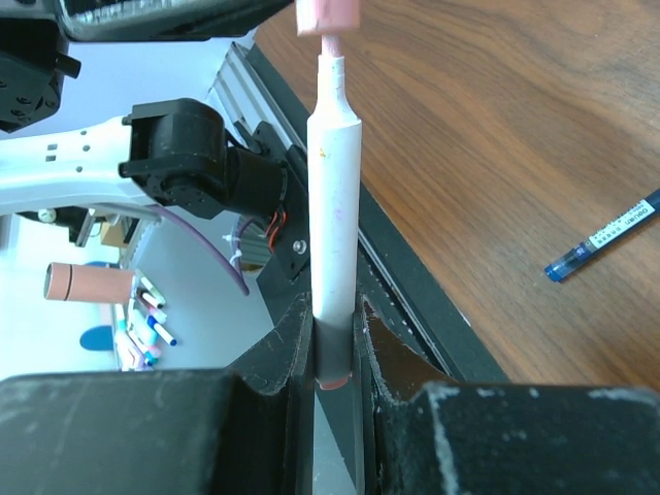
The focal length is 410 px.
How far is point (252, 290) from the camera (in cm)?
44.9
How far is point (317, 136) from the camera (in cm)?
9.4
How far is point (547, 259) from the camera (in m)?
0.230
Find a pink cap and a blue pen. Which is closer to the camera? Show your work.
Pink cap: at (317, 15), depth ≈ 7.5 cm
Blue pen: at (645, 210), depth ≈ 19.2 cm
Comparison: 7.5 < 19.2
Answer: pink cap
